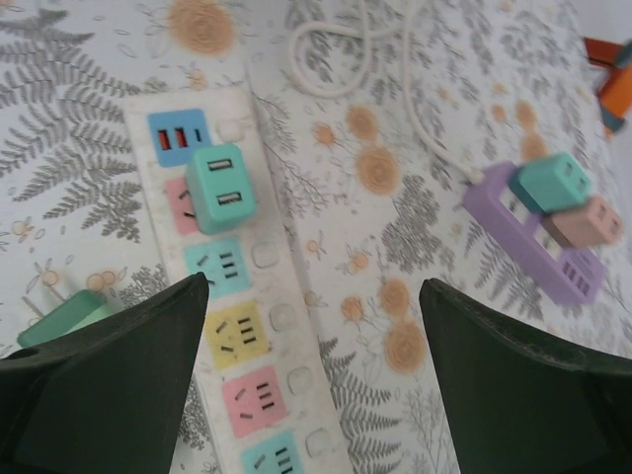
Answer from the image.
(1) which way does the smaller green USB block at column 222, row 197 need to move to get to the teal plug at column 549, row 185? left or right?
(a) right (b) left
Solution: (a)
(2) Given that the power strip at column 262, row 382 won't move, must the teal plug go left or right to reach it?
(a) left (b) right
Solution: (a)
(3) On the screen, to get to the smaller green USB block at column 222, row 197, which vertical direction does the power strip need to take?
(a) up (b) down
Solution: (a)
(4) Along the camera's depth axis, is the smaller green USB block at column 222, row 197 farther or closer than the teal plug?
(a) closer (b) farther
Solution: (a)
